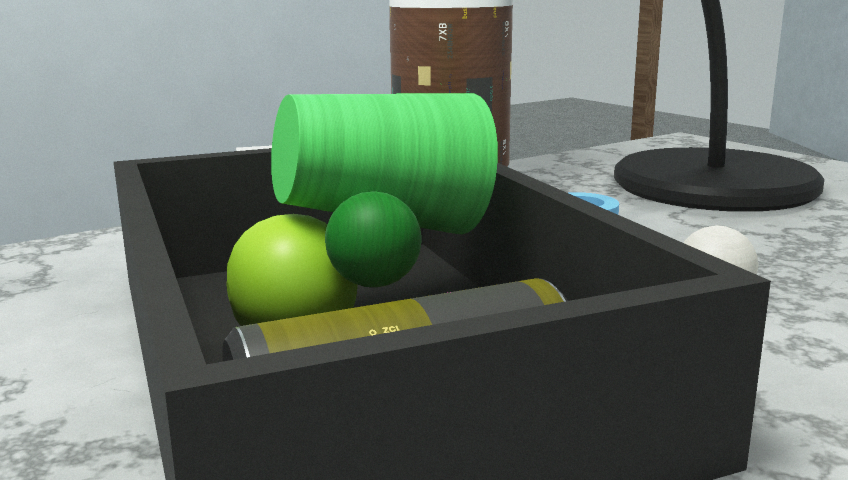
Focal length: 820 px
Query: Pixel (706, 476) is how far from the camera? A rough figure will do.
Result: 30 cm.
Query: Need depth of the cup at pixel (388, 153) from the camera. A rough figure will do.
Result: 37 cm.
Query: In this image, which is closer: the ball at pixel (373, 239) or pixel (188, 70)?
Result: The ball at pixel (373, 239).
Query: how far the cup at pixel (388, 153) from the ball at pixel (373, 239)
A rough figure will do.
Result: 5 cm.
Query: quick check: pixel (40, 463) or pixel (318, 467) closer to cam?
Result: Pixel (318, 467).
